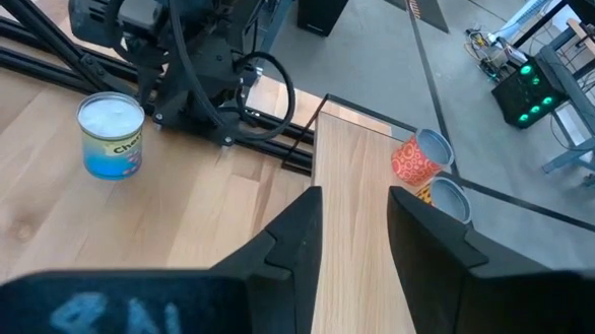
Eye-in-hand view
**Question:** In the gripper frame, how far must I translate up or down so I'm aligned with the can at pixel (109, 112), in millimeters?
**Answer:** The gripper should go 38mm down.

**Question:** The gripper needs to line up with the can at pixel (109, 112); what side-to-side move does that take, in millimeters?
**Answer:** About 265mm left.

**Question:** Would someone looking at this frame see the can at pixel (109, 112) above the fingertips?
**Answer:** Yes.

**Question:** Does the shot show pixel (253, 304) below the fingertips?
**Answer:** Yes.

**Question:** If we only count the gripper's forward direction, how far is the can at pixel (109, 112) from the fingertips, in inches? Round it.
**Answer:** It's 11in.

